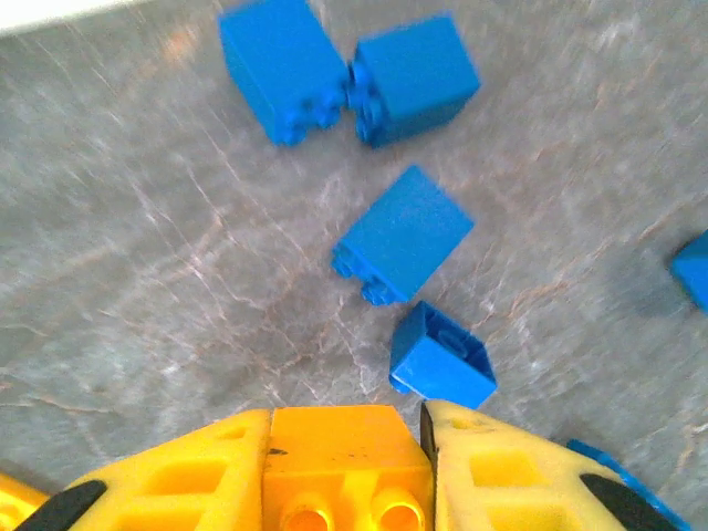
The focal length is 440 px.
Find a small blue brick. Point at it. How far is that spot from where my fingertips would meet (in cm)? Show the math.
Where the fingertips would meet: at (354, 427), depth ≈ 9.4 cm
Small blue brick: at (409, 231), depth ≈ 15.0 cm
Forward = object depth - fingertip depth = 15.0 - 9.4 = 5.6 cm
Right of the fingertips ≈ 2.0 cm
Down from the fingertips ≈ -4.7 cm
Distance = sqrt(forward^2 + right^2 + down^2) = sqrt(5.6^2 + 2.0^2 + (-4.7)^2) = 7.6 cm
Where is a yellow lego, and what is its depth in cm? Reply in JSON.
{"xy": [20, 500], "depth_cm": 14.2}
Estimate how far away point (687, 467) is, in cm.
19.2
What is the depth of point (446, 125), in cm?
19.1
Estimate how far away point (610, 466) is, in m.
0.166
